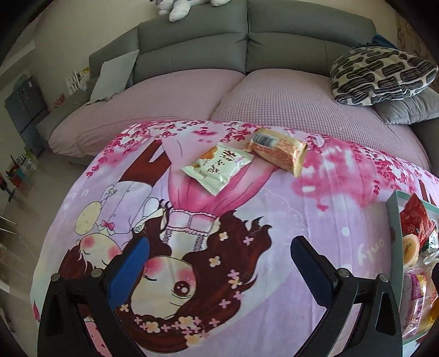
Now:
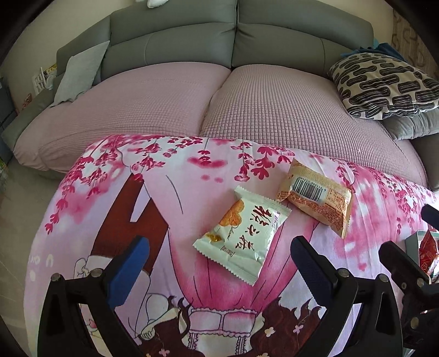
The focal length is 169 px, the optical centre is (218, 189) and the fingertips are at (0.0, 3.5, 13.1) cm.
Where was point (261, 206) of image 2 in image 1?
[229, 150]
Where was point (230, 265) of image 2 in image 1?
[202, 182]
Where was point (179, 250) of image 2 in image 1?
[174, 174]
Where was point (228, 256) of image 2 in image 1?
[202, 177]
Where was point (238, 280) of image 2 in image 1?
[206, 192]
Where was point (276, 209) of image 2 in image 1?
[242, 155]
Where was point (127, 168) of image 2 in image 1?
[152, 137]
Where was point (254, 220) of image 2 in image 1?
[222, 157]
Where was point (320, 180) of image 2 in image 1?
[275, 134]
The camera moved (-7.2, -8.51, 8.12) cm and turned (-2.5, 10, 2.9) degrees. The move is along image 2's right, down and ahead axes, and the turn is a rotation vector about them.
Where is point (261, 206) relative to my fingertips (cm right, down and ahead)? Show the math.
In image 1: (229, 150)
Lens distortion: small
With the camera's turn undone = (229, 150) rotated by (2.5, -10, -2.9) degrees = (197, 142)
Parallax in x = 197 - 261 = -64 px
Pixels from centre = 197 - 218 = -21 px
Depth = (focal length * move right - pixels from centre * move ahead) / parallax = (169 * (-7.2) - (-21) * 8.12) / (-64) = (-1216.8 - (-170.52)) / (-64) = -1046.28 / (-64) = 16.3 cm
Right of the camera = (x - centre x) * depth / focal length = (261 - 218) * 16.3 / 169 = 4.1 cm
Down from the camera = (y - centre y) * depth / focal length = (206 - 189) * 16.3 / 169 = 1.6 cm
From the fingertips = (right, down, depth) - fingertips = (4.1, 1.6, 16.3) - (0.0, 3.5, 13.1) = (4.1, -1.9, 3.2) cm
Would closing now pinch that exact spot? no
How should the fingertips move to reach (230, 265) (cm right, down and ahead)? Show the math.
In image 1: (202, 182)
Lens distortion: too large to triangulate
Estimated depth: about 13.7 cm
Right of the camera: about 1.1 cm
Down from the camera: about 6.7 cm
From the fingertips = (right, down, depth) - fingertips = (1.1, 6.7, 13.7) - (0.0, 3.5, 13.1) = (1.1, 3.2, 0.6) cm
Would closing now pinch that exact spot? no
